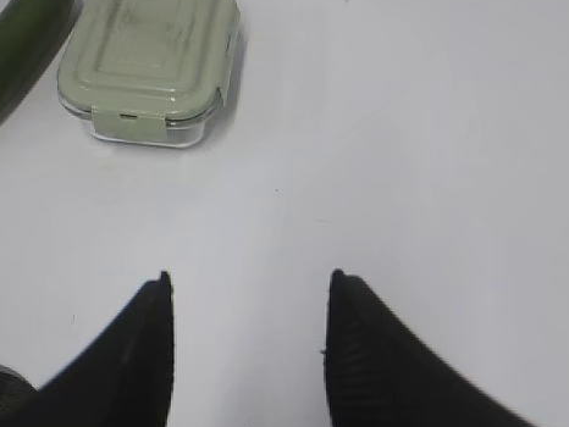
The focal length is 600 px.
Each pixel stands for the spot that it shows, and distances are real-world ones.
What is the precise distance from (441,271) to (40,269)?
251 mm

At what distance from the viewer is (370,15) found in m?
0.513

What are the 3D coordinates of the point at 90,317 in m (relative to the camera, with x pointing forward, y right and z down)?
(0.352, -0.114, 0.062)

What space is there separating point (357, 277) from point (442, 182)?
10.1 cm

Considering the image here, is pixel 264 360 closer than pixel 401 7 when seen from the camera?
Yes

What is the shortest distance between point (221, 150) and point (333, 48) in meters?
0.139

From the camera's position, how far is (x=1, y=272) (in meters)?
0.361

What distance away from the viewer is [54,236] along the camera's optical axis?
1.238ft

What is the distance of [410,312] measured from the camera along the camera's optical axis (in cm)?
37.3

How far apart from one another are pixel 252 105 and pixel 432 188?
0.476 feet

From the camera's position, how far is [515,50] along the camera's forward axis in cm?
50.4

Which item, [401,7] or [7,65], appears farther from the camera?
[401,7]

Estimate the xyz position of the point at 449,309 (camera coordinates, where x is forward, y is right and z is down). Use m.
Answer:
(0.377, 0.101, 0.059)

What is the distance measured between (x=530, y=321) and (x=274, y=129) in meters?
0.211

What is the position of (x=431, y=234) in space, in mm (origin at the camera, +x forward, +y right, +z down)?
(403, 97, 14)

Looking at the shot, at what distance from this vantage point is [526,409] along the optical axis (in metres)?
0.349

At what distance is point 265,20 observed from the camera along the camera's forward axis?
19.66 inches

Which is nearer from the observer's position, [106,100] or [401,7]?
[106,100]

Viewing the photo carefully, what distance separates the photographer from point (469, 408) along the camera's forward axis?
0.077 metres

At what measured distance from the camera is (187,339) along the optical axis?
0.350 m

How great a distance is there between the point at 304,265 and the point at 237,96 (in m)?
0.149
